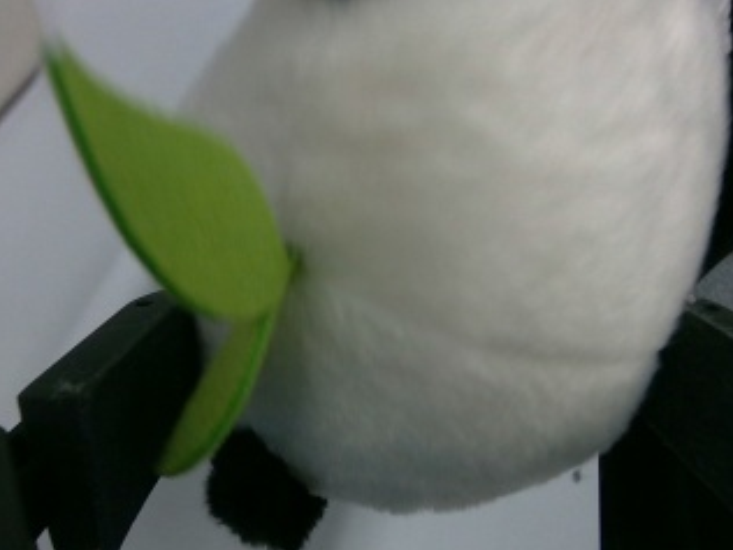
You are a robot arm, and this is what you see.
Estimate the camera's range to the green felt leaf at x=182, y=216.
Answer:
roughly 0.058 m
Tell me how far into the scene the spot at x=511, y=323 sits, measured from the camera.
Answer:
roughly 0.065 m
How far is the spot at x=363, y=110 from me, looking through this camera?
Answer:
roughly 0.063 m
What distance separates the green felt leaf at x=182, y=216 from the spot at x=272, y=84?
Answer:
roughly 0.023 m
What is the distance between the camera and the spot at x=272, y=84?
Answer:
roughly 0.068 m
What's the distance to the spot at x=66, y=414 from the camera position?
Answer:
roughly 0.063 m
distance from the spot at x=59, y=126 to the spot at x=363, y=110?
Answer:
roughly 0.248 m
